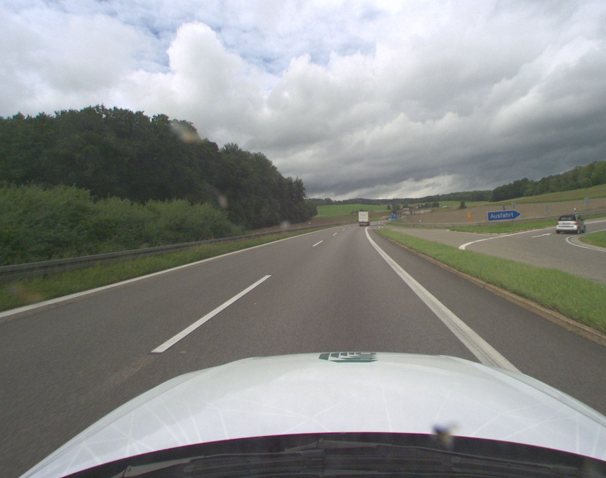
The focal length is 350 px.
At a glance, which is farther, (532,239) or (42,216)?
(532,239)

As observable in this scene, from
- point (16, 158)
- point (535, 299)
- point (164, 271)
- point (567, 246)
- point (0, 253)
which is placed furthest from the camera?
point (16, 158)

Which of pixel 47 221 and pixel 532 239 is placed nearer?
pixel 47 221

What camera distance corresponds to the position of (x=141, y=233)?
51.2 ft

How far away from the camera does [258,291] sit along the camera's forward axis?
8.06 m

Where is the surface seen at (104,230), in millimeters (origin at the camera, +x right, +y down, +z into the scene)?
(-6687, -326, 12922)

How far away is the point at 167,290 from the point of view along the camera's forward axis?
853 centimetres

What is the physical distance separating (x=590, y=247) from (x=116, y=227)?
2038 centimetres

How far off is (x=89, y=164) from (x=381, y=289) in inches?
2838

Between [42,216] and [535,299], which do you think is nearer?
[535,299]

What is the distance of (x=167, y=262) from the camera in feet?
44.1

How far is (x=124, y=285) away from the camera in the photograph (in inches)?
380

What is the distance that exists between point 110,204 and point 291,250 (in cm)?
837

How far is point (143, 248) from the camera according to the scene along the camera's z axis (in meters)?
13.7

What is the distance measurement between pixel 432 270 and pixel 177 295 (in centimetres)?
694

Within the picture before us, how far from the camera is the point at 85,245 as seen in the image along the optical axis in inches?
469

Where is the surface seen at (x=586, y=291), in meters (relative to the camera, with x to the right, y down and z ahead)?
(4.70, 0.87, 5.34)

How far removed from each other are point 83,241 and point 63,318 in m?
6.54

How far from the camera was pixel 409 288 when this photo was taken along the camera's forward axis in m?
7.73

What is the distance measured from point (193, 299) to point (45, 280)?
3.61 metres

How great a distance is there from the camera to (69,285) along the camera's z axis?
29.4ft

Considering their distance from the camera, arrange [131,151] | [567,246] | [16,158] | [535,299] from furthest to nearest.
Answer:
[131,151]
[16,158]
[567,246]
[535,299]

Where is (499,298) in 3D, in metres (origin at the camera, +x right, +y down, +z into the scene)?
(3.77, 1.13, 6.40)
